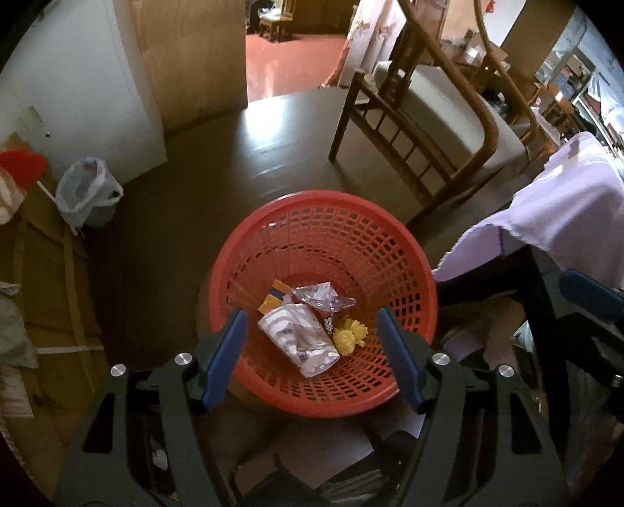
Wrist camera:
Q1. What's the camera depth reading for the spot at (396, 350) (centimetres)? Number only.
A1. 8.6

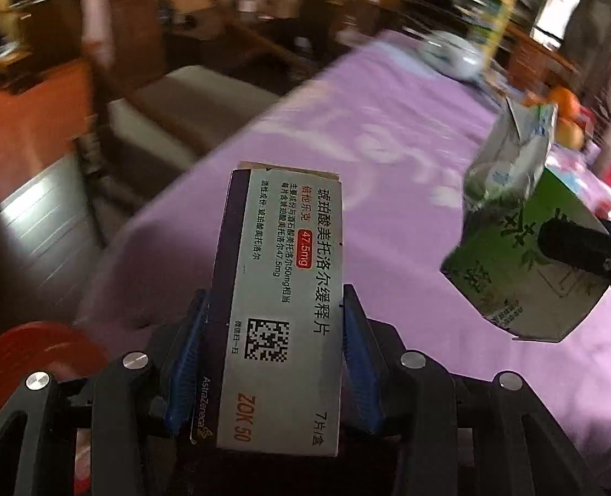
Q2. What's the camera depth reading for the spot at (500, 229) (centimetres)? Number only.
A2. 12.5

